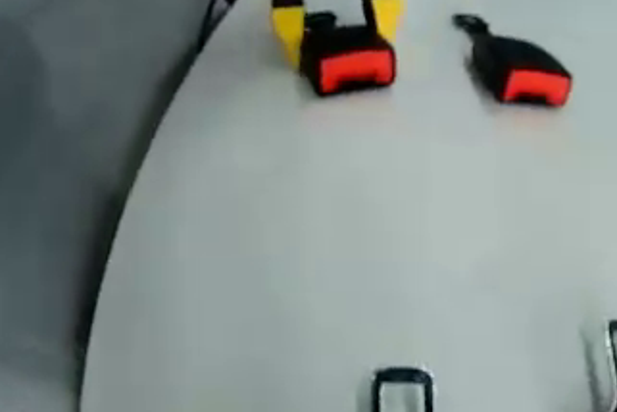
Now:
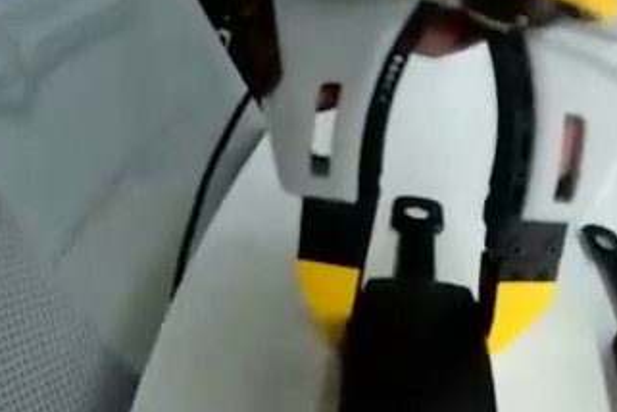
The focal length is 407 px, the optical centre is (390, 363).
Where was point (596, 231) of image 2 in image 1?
[464, 17]
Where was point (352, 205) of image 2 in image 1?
out of view
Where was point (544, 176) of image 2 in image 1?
out of view
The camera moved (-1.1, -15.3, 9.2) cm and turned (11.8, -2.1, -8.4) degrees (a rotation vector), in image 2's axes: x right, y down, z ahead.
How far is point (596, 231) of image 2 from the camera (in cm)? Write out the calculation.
Same point in image 1: (464, 17)
Lens distortion: too large to triangulate
Depth ≈ 21.9 cm
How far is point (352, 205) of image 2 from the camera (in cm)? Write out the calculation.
Same point in image 1: out of view, so can't triangulate
Depth ≈ 11.4 cm
